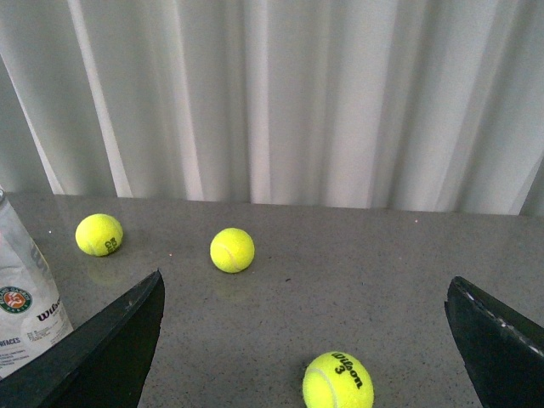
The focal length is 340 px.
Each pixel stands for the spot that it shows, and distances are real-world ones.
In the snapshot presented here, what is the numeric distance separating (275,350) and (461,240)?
0.41 meters

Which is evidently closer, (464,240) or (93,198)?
(464,240)

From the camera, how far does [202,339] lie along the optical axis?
419 millimetres

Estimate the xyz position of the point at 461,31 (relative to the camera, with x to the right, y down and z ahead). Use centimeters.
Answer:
(30.7, -28.6, 54.2)

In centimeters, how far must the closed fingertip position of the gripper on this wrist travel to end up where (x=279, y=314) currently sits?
37.5

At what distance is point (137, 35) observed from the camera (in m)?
0.58

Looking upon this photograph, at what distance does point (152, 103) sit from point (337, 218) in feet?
1.40

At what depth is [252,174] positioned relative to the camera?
0.71 metres

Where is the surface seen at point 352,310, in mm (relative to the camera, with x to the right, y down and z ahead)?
(109, 141, 462)

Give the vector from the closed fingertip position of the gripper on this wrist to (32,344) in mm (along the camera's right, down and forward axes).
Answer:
(-236, 108, 219)

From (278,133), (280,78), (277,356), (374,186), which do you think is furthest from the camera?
(374,186)

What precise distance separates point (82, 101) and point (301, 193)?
47.1cm

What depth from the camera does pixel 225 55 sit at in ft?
1.96

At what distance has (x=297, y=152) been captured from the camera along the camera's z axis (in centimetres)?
67.8

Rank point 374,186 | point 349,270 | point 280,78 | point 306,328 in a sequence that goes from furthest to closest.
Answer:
point 374,186
point 280,78
point 349,270
point 306,328

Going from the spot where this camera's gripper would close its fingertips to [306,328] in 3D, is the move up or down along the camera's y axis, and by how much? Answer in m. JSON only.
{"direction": "down", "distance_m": 0.132}

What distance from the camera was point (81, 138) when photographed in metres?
0.70

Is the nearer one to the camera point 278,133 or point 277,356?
point 277,356

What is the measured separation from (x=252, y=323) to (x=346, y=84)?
432mm

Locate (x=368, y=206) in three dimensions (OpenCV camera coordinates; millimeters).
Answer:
(206, -4, 724)

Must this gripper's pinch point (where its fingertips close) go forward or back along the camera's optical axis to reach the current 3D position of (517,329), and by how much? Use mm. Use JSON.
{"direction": "back", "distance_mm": 26}

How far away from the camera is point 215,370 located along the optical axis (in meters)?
0.38

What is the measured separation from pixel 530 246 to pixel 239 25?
2.100 ft

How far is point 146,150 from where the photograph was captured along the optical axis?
27.48 inches

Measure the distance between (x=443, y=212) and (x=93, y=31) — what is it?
0.73 meters

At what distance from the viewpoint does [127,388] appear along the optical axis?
0.266ft

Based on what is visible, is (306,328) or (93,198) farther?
(93,198)
